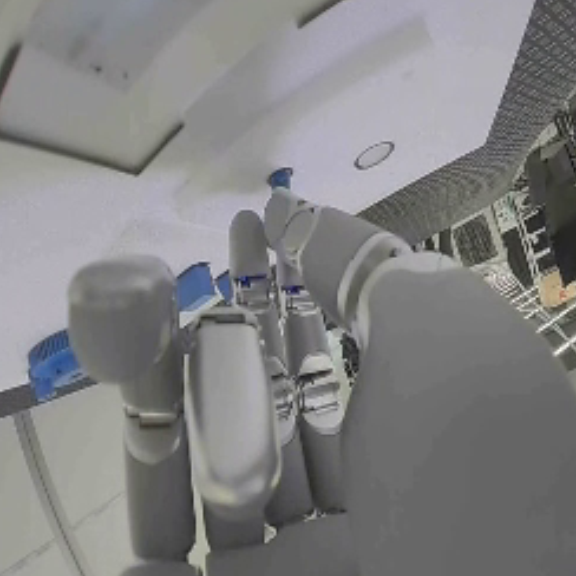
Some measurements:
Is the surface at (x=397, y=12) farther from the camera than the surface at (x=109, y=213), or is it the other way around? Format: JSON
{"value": "surface at (x=109, y=213)"}
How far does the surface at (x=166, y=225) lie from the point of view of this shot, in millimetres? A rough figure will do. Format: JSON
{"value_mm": 139}
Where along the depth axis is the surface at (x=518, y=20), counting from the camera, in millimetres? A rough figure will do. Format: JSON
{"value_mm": 87}
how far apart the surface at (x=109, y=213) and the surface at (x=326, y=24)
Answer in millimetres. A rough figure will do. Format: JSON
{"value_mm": 90}
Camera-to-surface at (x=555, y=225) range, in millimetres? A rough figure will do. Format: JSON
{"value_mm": 2494}
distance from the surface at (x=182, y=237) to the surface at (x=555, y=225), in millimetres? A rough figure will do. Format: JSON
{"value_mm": 3675}
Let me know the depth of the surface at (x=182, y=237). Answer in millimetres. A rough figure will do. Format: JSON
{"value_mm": 156}
